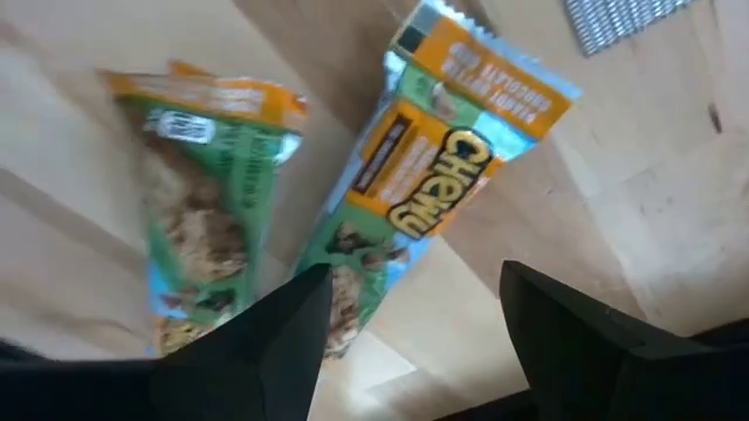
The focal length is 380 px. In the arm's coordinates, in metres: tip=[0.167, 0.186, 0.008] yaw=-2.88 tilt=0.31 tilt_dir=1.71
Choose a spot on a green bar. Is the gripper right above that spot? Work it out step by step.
Green bar: at (199, 222)
Spot straight below the gripper: (415, 261)
Offset right in the image ~ -0.062 m
Offset up in the image ~ 0.011 m
Image right, in the arm's axes = (cos(yaw), sin(yaw)) = (cos(-2.88), sin(-2.88)) = (-0.966, -0.259)
Image up, in the arm's axes = (-sin(yaw), cos(yaw)) = (0.259, -0.966)
Move = offset right * image right + offset up * image up = -0.062 * (-0.966, -0.259) + 0.011 * (0.259, -0.966) = (0.063, 0.005) m
Goal = tip + move = (0.167, 0.186) + (0.063, 0.005) = (0.230, 0.191) m
Distance to move = sqrt(0.063**2 + 0.005**2) = 0.063 m
Lined up (within 0.02 m)? 0.063 >= 0.02, so no
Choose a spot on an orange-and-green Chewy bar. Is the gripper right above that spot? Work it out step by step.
Orange-and-green Chewy bar: at (439, 187)
Spot straight below the gripper: (415, 261)
Offset right in the image ~ 0.005 m
Offset up in the image ~ 0.025 m
Image right, in the arm's axes = (cos(yaw), sin(yaw)) = (cos(-2.88), sin(-2.88)) = (-0.966, -0.259)
Image up, in the arm's axes = (-sin(yaw), cos(yaw)) = (0.259, -0.966)
Move = offset right * image right + offset up * image up = 0.005 * (-0.966, -0.259) + 0.025 * (0.259, -0.966) = (0.002, -0.025) m
Goal = tip + move = (0.167, 0.186) + (0.002, -0.025) = (0.169, 0.161) m
Distance to move = sqrt(0.002**2 + (-0.025)**2) = 0.025 m
Lined up (within 0.02 m)? 0.025 >= 0.02, so no
